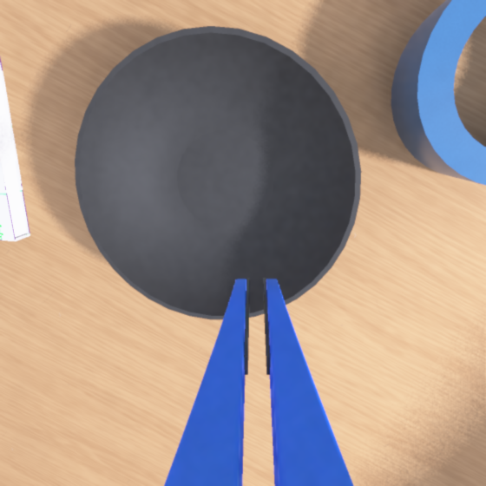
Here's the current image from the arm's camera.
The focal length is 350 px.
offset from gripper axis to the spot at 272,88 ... 0.9 cm right / 4.8 cm up
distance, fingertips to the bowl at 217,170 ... 14.8 cm
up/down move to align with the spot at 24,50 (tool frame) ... 6.8 cm up
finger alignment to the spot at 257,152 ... 0.1 cm right / 0.7 cm up
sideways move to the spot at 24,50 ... 15.9 cm left
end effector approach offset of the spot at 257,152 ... 14.5 cm
